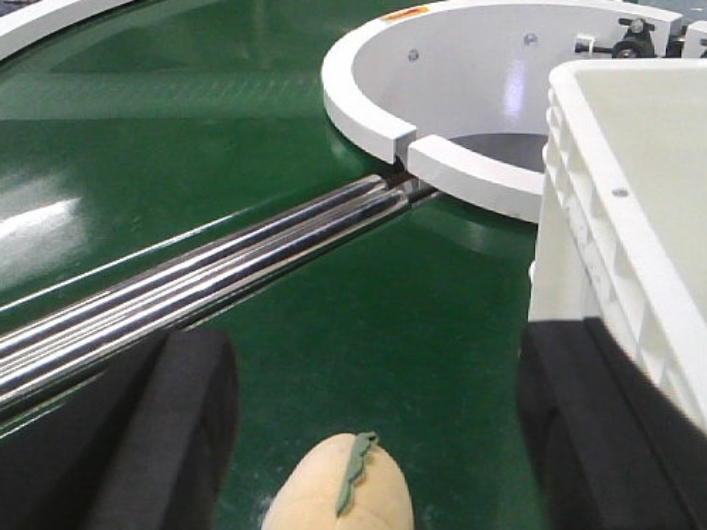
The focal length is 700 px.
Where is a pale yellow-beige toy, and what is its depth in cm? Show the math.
Position in the image: (341, 507)
Endpoints: (277, 497), (409, 497)
Span in the image = 409 - 277 = 132 px
Physical span ≈ 6.7 cm
Distance = focal length × physical span / span in the image = 700 × 6.7 / 132 = 35.5 cm
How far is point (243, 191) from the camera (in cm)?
72.0
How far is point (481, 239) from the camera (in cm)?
63.7
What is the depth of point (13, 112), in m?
0.89
